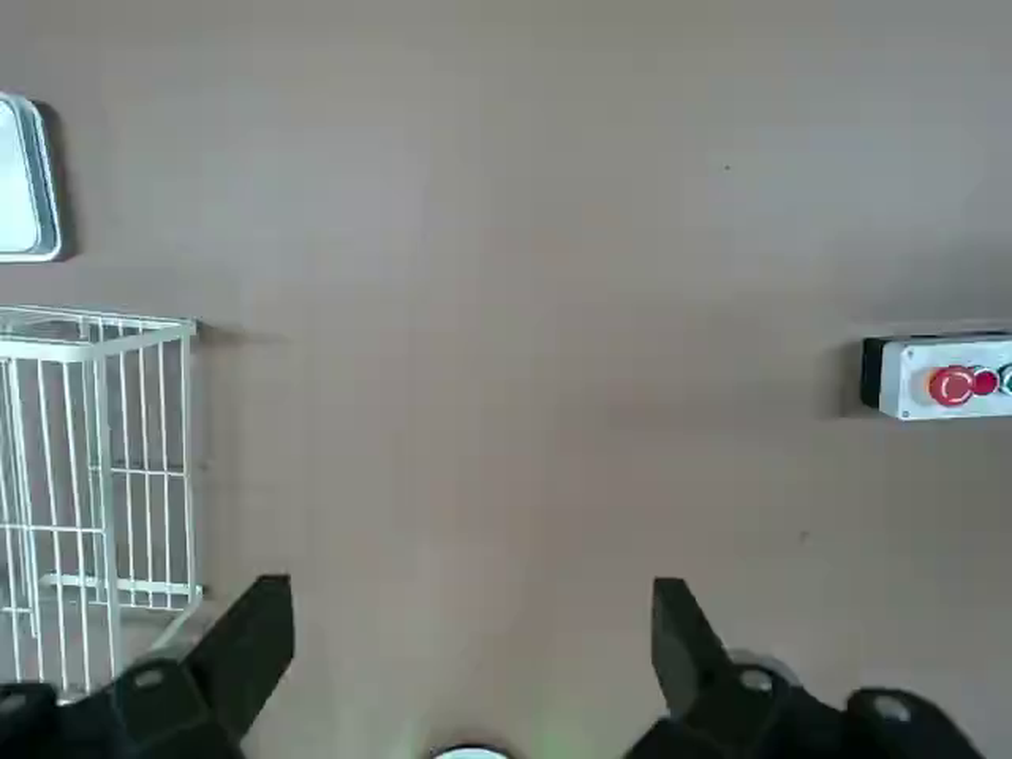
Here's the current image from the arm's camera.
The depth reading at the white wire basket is 25.9 inches.
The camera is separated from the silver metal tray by 22.4 inches.
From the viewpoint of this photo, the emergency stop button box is 21.7 inches away.
